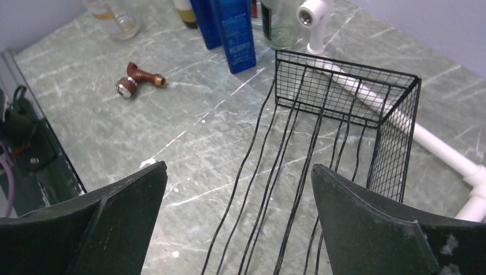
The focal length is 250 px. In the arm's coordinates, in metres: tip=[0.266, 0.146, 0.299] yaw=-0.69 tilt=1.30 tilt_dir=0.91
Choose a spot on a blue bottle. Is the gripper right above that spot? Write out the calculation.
Blue bottle: pixel (235, 34)
Spot straight below the gripper: (263, 219)
Gap right in the image ≈ -0.038 m
Gap up in the image ≈ 0.306 m
Image right, in the arm's axes = (cos(yaw), sin(yaw)) = (cos(-0.69), sin(-0.69)) = (0.771, -0.637)
Image up, in the arm's axes = (-sin(yaw), cos(yaw)) = (0.637, 0.771)
Move = gap right * image right + gap up * image up = -0.038 * (0.771, -0.637) + 0.306 * (0.637, 0.771) = (0.166, 0.260) m
New position = tip + move = (0.266, 0.146) + (0.166, 0.260) = (0.432, 0.406) m
Distance to move = sqrt(0.166^2 + 0.260^2) = 0.308 m
Lined up (within 0.02 m)? 0.308 >= 0.02, so no
